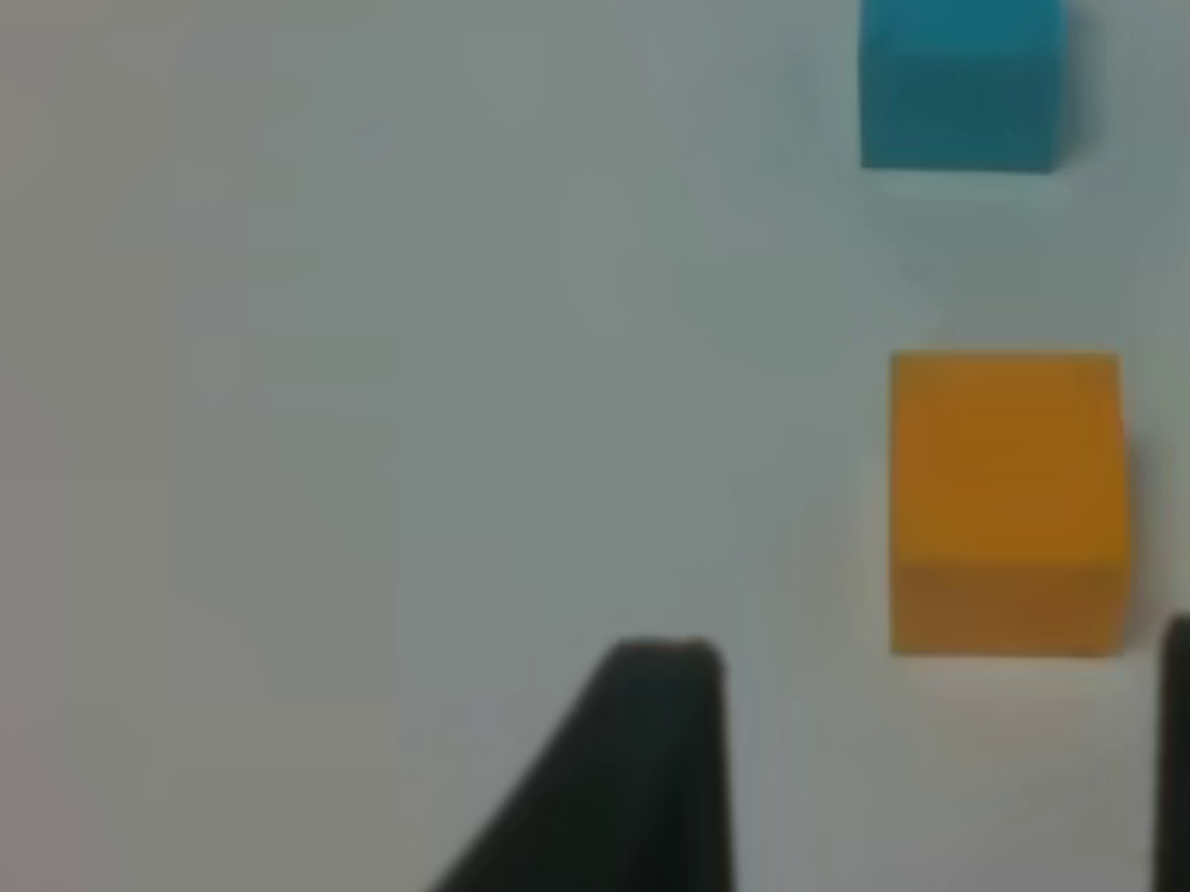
> The orange cube near (1006,498) less wide than 3 inches?
Yep.
> what is distance of the cyan-blue cube near (964,36) to the camera
Answer in inches.
~16.1 inches.
> Tell me how far into the scene the orange cube near (1006,498) sits, measured from the camera. Answer in inches.
~13.8 inches.
